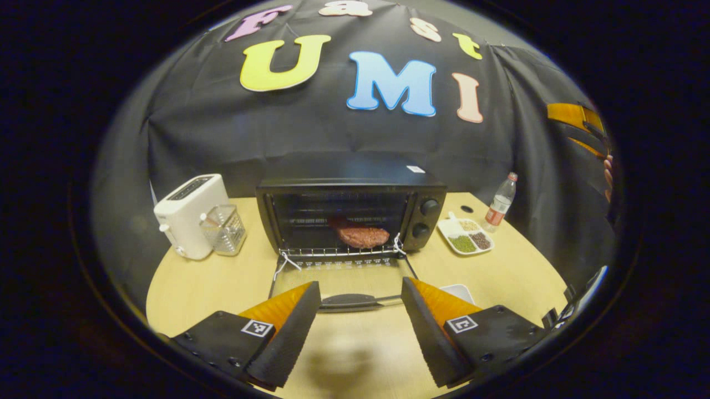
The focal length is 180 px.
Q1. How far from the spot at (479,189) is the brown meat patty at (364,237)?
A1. Around 81.2 cm

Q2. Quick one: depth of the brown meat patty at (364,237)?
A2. Around 33.6 cm

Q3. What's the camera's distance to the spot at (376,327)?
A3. Around 23.2 cm

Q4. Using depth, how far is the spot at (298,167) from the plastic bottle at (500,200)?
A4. Around 56.2 cm

